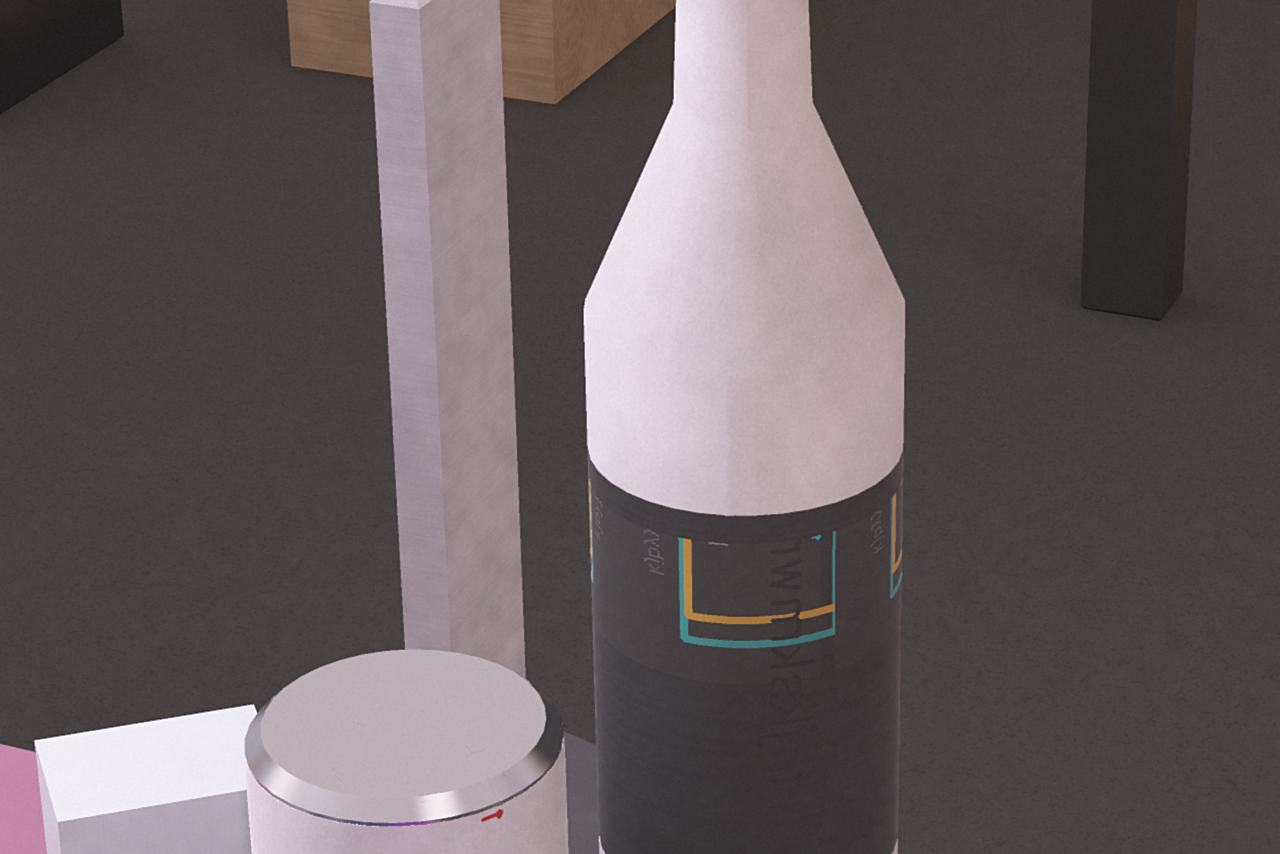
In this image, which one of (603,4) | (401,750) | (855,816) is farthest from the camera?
(603,4)

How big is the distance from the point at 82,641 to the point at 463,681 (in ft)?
6.608

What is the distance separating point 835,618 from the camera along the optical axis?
0.862 meters

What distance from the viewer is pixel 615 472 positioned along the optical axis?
85.7 centimetres

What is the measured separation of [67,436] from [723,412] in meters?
2.374

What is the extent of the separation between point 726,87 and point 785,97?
14mm

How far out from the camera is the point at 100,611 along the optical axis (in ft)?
9.423

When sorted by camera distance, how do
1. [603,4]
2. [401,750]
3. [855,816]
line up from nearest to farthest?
1. [401,750]
2. [855,816]
3. [603,4]

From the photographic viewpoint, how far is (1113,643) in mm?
2796

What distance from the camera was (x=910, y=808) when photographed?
2.593 meters

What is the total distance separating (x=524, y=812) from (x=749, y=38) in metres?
0.182

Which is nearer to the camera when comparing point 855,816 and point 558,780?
point 558,780

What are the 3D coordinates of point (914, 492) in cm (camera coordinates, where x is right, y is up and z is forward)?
(22.8, -5.4, 302.6)

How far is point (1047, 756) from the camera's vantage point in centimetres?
265.2

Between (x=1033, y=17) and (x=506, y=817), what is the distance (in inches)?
129.55

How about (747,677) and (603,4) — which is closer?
(747,677)

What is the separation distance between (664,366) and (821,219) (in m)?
0.049

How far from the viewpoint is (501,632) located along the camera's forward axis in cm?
224.1

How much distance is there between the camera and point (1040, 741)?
2.670m

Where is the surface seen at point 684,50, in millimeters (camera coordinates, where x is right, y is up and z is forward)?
(10, 85, 825)

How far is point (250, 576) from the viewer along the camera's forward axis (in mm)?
2918

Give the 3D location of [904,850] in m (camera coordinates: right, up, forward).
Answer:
(0.185, -0.296, 2.545)

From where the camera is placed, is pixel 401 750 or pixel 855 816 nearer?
pixel 401 750
